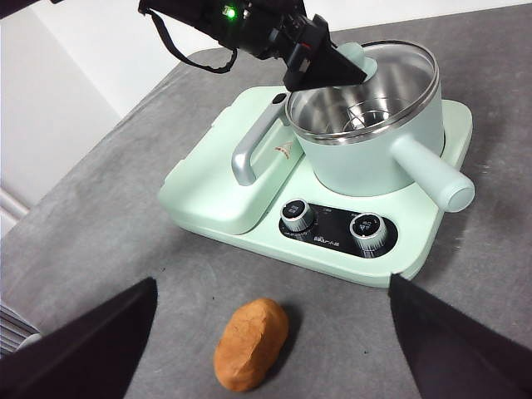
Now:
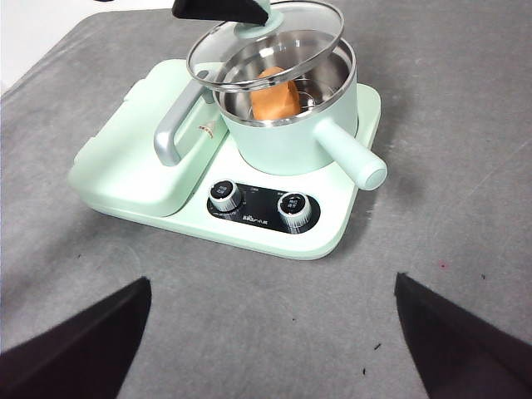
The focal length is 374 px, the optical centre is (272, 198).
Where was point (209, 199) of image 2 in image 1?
[281, 218]
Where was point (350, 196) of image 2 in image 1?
[433, 220]
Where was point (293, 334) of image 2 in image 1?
[364, 368]
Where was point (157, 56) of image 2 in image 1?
[245, 86]
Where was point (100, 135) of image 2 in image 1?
[188, 158]
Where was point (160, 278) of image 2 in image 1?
[232, 295]
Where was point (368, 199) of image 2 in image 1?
[457, 224]
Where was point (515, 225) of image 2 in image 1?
out of view
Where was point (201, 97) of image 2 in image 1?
[279, 119]
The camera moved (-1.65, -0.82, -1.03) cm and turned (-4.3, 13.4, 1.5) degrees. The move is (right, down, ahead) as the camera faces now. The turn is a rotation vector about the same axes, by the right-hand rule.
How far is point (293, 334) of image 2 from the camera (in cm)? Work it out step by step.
In image 1: (364, 368)
Lens distortion: small
Without the rotation = (364, 368) rotated by (4.3, -13.4, -1.5) degrees = (277, 330)
Shift in x = 277 - 293 = -16 px
Pixels from centre = 277 - 272 = 5 px
Depth = (focal length * move right - pixels from centre * move ahead) / shift = (374 * (-1.65) - 5 * (-1.03)) / (-16) = (-617.1 - (-5.15)) / (-16) = -611.95 / (-16) = 38.2 cm
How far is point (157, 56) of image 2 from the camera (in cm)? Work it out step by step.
In image 1: (245, 86)
Lens distortion: small
Without the rotation = (245, 86) rotated by (4.3, -13.4, -1.5) degrees = (148, 50)
Shift in x = 148 - 157 = -9 px, too small to triangulate
Depth by eye ~ 77.6 cm
